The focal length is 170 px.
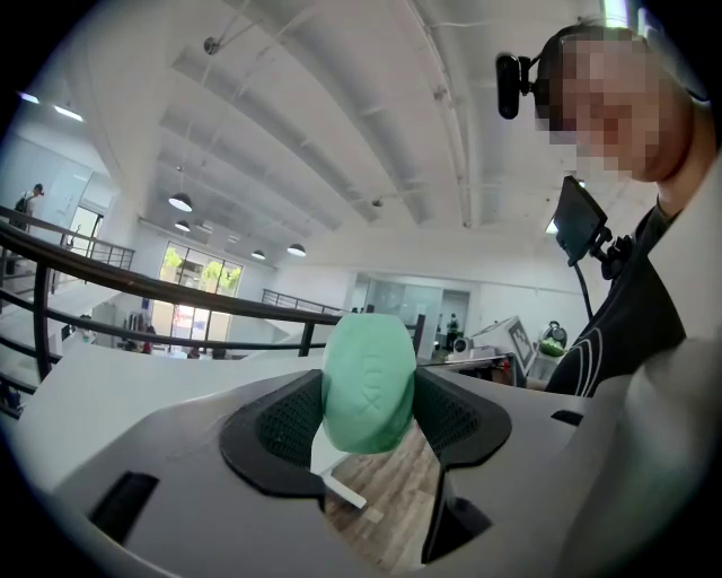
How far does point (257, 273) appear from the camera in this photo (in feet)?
24.44

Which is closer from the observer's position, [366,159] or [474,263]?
[366,159]

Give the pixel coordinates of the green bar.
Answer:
(366, 384)

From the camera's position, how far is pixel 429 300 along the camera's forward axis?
5.95 metres

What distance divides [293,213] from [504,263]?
246.81 inches

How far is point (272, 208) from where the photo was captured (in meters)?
5.07

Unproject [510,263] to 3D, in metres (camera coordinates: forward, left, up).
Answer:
(3.138, -3.263, 0.555)

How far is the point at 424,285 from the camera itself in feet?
20.06

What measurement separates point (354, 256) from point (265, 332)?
602.7cm

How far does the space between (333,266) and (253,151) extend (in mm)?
4118

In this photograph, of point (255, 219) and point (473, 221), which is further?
point (255, 219)

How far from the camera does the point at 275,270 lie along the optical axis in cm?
794.4

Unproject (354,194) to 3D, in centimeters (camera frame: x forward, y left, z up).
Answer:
(414.2, 26.9, 245.5)

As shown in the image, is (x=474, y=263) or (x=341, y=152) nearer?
(x=341, y=152)

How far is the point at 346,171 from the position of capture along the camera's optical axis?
3.33 meters

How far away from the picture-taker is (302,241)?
7225 mm

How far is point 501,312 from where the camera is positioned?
305.7 cm

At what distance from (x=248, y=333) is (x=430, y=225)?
8.64 m
